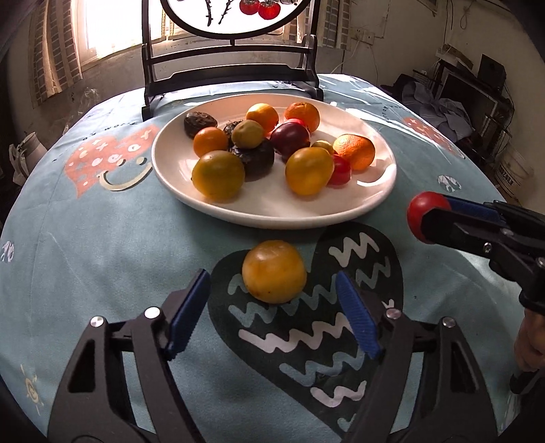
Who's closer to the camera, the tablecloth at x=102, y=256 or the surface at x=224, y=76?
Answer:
The tablecloth at x=102, y=256
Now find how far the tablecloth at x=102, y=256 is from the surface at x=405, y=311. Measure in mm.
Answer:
238 mm
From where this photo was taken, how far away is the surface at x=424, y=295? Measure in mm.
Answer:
127 mm
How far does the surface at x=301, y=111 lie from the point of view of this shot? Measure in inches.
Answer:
9.0 in
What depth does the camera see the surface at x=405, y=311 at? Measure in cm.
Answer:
12.0 cm
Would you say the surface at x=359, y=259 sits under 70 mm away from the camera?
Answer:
No
